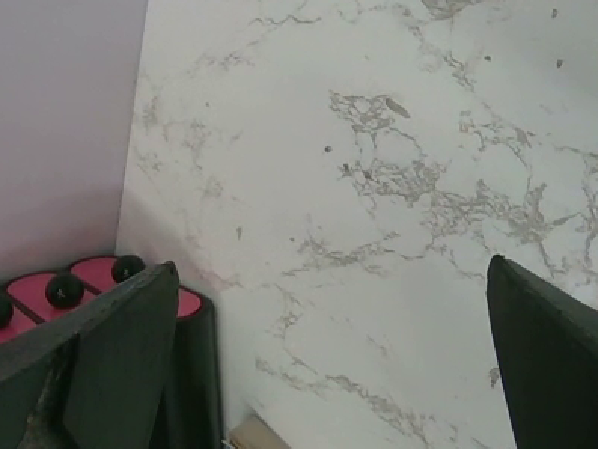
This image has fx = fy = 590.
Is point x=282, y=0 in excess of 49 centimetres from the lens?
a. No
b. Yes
a. No

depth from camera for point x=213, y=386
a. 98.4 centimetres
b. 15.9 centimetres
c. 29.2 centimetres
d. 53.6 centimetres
d. 53.6 centimetres

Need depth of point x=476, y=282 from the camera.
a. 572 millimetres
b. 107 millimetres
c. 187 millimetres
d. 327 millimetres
d. 327 millimetres

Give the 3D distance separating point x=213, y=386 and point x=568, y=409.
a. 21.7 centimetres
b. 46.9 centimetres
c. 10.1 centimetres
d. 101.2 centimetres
b. 46.9 centimetres

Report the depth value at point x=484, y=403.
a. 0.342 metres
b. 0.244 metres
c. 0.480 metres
a. 0.342 metres

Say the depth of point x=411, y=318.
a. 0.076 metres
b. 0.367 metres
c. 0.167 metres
b. 0.367 metres

